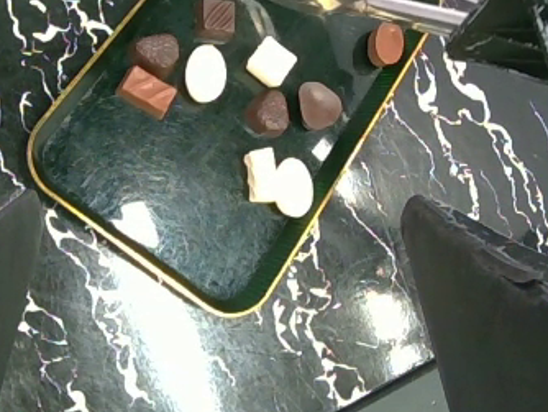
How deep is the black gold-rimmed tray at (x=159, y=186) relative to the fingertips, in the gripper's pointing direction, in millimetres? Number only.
162
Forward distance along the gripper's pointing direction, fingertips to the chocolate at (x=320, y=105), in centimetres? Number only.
22.1
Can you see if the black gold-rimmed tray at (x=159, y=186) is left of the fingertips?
Yes.
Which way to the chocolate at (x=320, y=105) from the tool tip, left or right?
right
